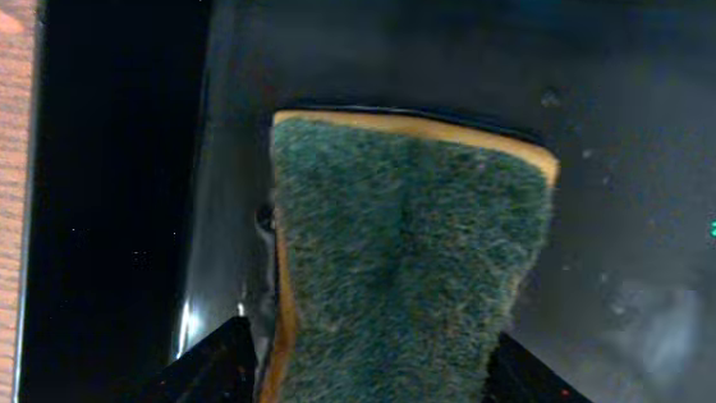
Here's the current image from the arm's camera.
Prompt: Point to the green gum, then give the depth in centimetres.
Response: I don't see the green gum anywhere in the frame.

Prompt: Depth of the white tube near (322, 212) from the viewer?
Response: The camera can't see the white tube from here.

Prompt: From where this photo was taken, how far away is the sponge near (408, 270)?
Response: 7.8 centimeters

